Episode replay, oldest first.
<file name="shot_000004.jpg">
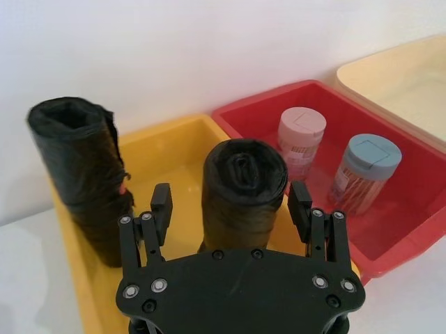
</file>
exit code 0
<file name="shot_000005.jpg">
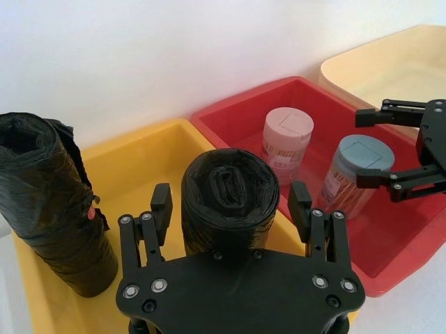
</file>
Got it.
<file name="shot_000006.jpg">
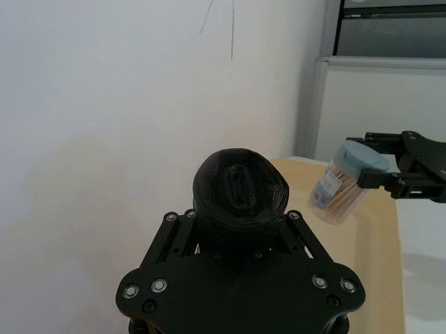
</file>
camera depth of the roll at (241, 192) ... 13.4 cm.
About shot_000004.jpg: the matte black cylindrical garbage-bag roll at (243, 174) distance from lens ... 13.7 cm.
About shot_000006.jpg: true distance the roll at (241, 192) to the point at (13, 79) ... 17.3 cm.
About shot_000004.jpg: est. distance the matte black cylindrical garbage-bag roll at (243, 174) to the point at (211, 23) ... 20.6 cm.
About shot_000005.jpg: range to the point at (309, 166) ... 36.5 cm.
